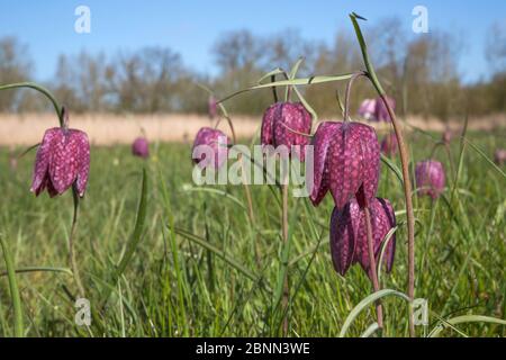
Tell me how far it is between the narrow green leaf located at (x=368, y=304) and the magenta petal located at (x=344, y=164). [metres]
approximately 0.073 metres
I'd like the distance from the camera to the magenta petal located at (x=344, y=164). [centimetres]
approximately 42.6 centimetres
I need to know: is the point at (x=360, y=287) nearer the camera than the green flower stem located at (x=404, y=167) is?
no
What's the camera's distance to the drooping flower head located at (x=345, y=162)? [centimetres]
approximately 42.6 centimetres
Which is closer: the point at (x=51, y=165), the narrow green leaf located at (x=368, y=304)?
the narrow green leaf located at (x=368, y=304)
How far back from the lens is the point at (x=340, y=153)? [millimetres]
approximately 426 millimetres
